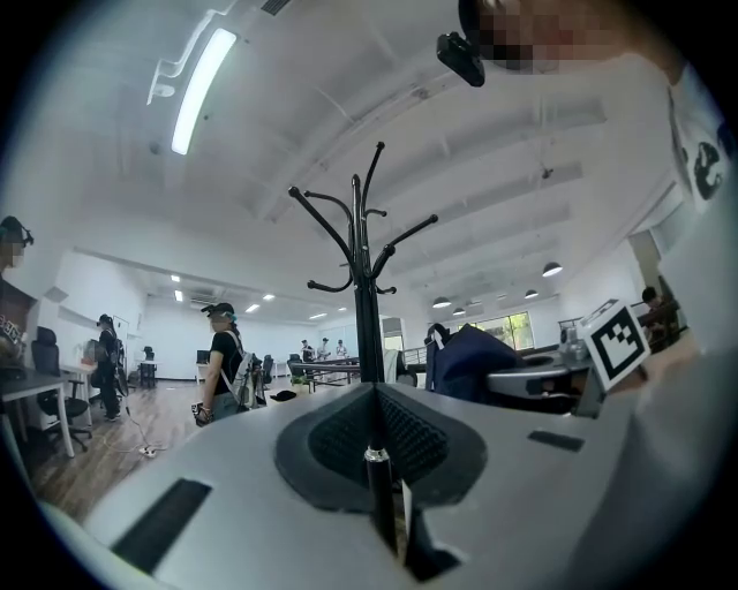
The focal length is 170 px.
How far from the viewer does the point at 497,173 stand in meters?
2.208

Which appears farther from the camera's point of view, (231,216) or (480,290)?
(480,290)

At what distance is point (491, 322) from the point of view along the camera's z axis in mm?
6216

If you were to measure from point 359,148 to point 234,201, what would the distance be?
82.44 inches

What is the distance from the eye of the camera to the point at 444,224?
3.558 m

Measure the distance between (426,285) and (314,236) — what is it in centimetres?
439.5

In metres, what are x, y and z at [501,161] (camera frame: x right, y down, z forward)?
(2.078, -2.113, 1.971)

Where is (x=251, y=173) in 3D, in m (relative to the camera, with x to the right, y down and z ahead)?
(-1.623, -1.660, 1.822)

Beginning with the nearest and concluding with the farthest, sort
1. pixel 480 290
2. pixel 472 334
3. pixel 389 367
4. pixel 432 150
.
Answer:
pixel 472 334, pixel 389 367, pixel 432 150, pixel 480 290

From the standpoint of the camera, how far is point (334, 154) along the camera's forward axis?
1818 millimetres

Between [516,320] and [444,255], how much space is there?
451.4 cm

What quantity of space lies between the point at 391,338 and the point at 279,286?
4288 millimetres

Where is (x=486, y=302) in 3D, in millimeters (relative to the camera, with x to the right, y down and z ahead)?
(4638, 334, 6233)

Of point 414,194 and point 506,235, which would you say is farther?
point 506,235

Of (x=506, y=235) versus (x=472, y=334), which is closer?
(x=472, y=334)

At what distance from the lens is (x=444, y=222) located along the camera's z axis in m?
3.492

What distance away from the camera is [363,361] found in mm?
340

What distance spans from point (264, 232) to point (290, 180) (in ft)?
3.655

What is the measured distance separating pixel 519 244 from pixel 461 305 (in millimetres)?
3352

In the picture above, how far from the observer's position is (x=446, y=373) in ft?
0.633

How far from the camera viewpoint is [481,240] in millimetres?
4062

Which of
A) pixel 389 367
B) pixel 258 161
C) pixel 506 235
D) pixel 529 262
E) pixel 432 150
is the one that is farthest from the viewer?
pixel 529 262

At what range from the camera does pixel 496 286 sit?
240.92 inches
